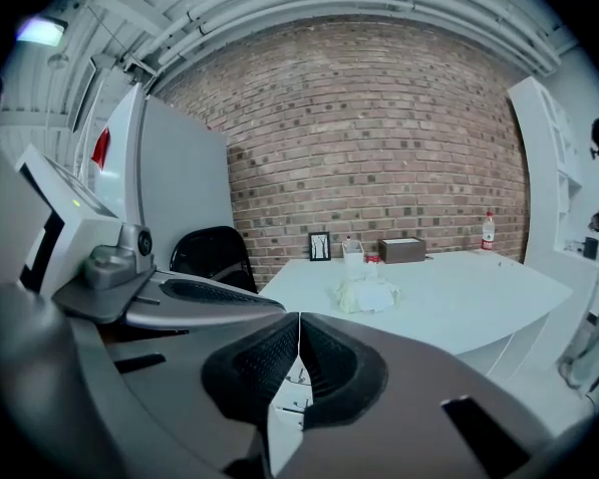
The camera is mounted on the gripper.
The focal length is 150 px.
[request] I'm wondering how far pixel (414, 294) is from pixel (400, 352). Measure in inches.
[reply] 18.1in.
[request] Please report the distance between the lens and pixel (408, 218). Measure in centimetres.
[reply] 66.9cm.
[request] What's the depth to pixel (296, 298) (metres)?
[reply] 0.461m.
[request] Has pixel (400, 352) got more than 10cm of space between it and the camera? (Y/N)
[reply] N.
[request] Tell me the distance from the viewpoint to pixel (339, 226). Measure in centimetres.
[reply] 76.2cm.
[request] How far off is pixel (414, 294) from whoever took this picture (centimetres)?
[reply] 37.3cm.
